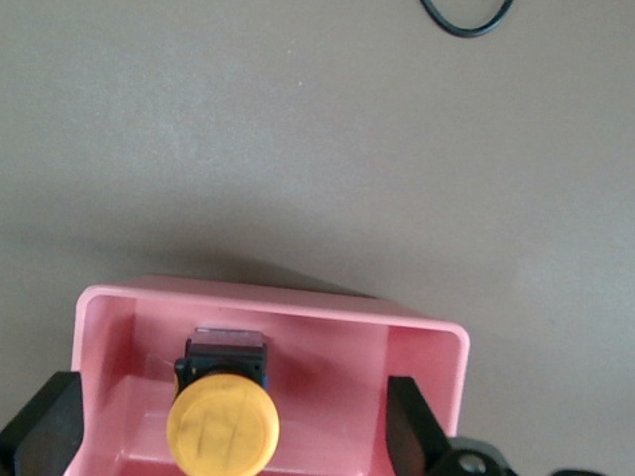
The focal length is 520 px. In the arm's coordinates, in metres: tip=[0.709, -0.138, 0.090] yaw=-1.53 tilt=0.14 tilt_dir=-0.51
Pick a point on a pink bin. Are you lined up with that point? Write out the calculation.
Pink bin: at (337, 345)
Spot straight below the gripper: (238, 369)
Gap right in the picture ~ 0.051 m
Gap up in the picture ~ -0.013 m (measured parallel to the ground, though from here the point appears above the landing spot)
Picture right, in the arm's axes = (cos(yaw), sin(yaw)) = (cos(-1.53), sin(-1.53)) = (0.041, -0.999)
Picture up, in the arm's axes = (-sin(yaw), cos(yaw)) = (0.999, 0.041)
Move = gap right * picture right + gap up * picture up = 0.051 * (0.041, -0.999) + (-0.013) * (0.999, 0.041) = (-0.011, -0.051) m
Goal = tip + move = (0.709, -0.138) + (-0.011, -0.051) = (0.698, -0.189) m
Length of the move = sqrt((-0.011)**2 + (-0.051)**2) = 0.052 m
Lined up (within 0.02 m)? 0.052 >= 0.02, so no
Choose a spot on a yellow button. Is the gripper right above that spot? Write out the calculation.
Yellow button: at (223, 419)
Spot straight below the gripper: (238, 369)
Gap right in the picture ~ -0.006 m
Gap up in the picture ~ -0.015 m
Picture right, in the arm's axes = (cos(yaw), sin(yaw)) = (cos(-1.53), sin(-1.53)) = (0.041, -0.999)
Picture up, in the arm's axes = (-sin(yaw), cos(yaw)) = (0.999, 0.041)
Move = gap right * picture right + gap up * picture up = -0.006 * (0.041, -0.999) + (-0.015) * (0.999, 0.041) = (-0.015, 0.005) m
Goal = tip + move = (0.709, -0.138) + (-0.015, 0.005) = (0.694, -0.133) m
Length of the move = sqrt((-0.015)**2 + 0.005**2) = 0.016 m
Lined up (within 0.02 m)? 0.016 < 0.02, so yes
